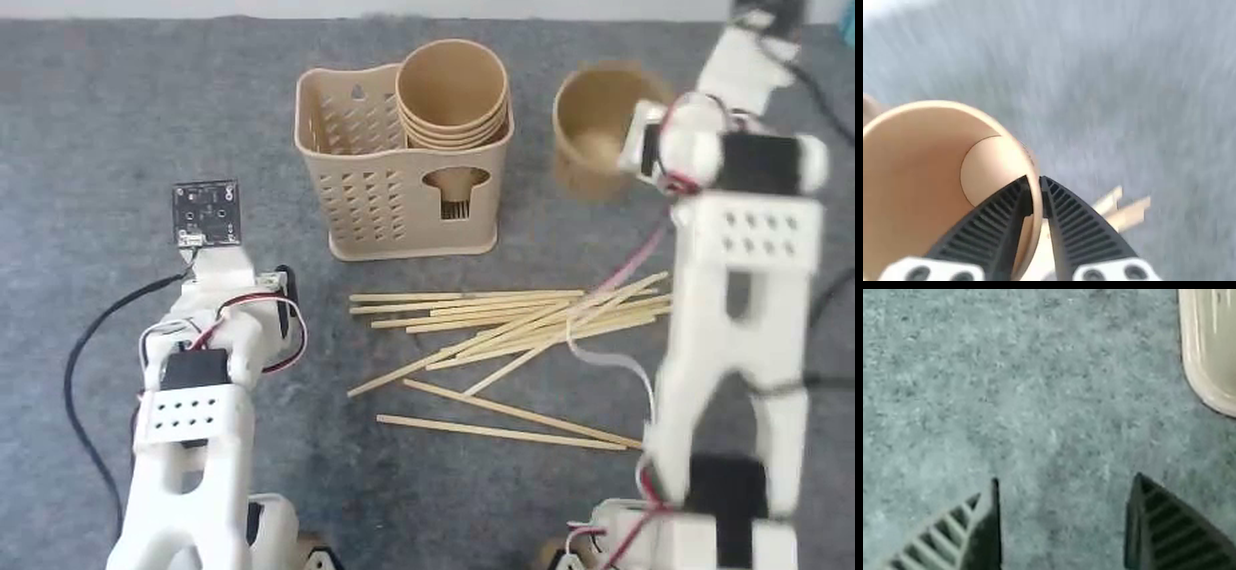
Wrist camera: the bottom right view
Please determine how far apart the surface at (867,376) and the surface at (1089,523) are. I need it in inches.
Around 3.0 inches

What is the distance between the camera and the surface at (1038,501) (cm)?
Around 17.8 centimeters

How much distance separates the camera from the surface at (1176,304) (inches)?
Around 7.5 inches

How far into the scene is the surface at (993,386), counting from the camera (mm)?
Around 186 millimeters

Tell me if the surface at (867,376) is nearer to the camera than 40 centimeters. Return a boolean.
True

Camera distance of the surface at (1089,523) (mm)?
Around 176 millimeters

